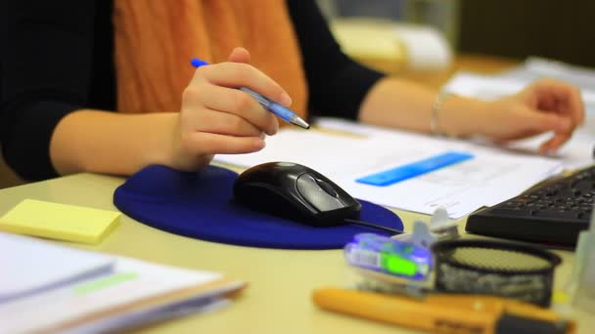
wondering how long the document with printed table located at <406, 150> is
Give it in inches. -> Around 12.5 in.
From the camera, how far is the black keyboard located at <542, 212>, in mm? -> Around 911 mm.
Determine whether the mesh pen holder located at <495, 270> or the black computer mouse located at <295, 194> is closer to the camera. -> The mesh pen holder.
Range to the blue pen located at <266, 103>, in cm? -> Around 94.2 cm.
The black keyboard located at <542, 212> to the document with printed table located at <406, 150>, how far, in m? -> Around 0.322 m.
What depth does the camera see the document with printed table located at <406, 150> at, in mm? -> Around 1220 mm.
